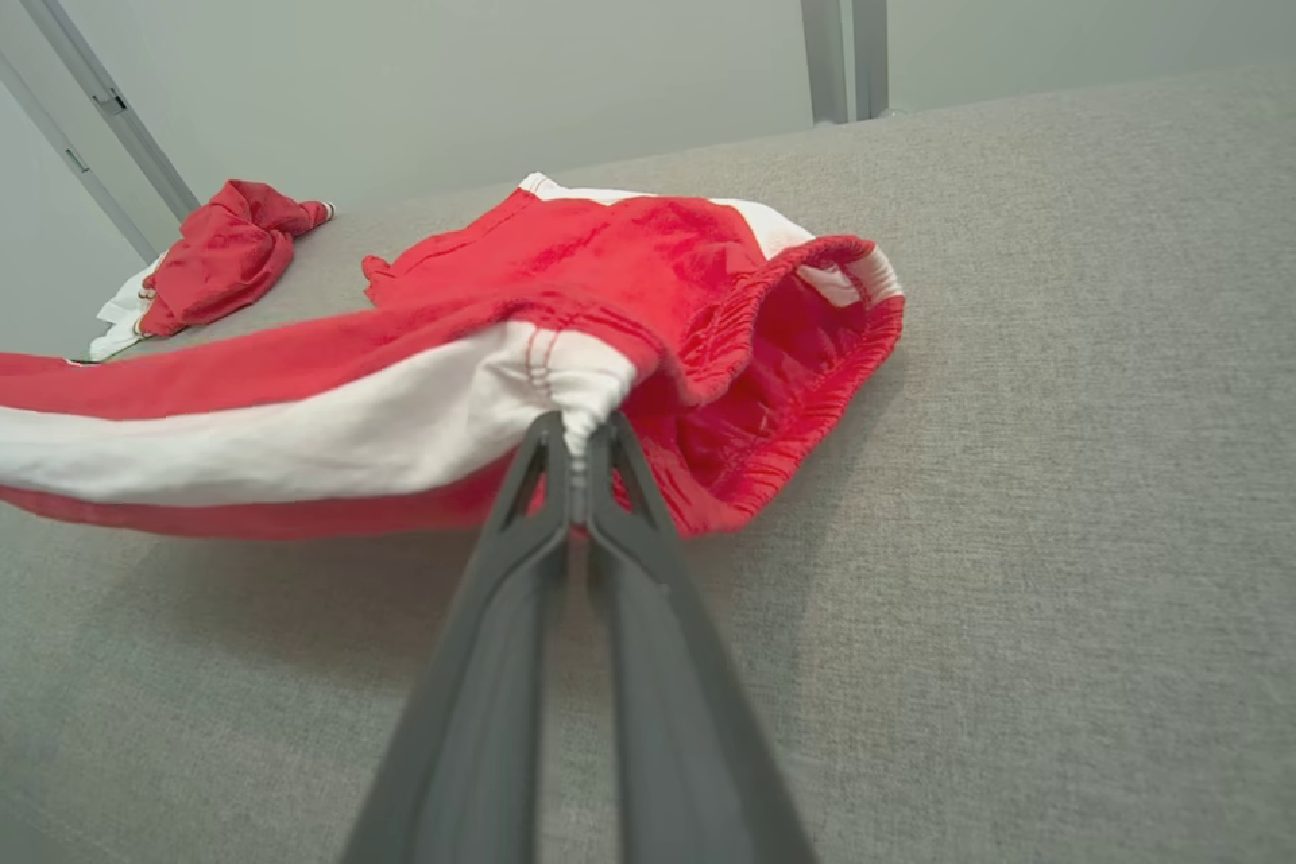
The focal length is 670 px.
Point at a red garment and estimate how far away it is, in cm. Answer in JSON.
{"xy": [221, 266], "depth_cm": 48.4}
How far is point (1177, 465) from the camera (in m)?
0.185
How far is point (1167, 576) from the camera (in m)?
0.167
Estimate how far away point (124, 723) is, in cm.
26.4
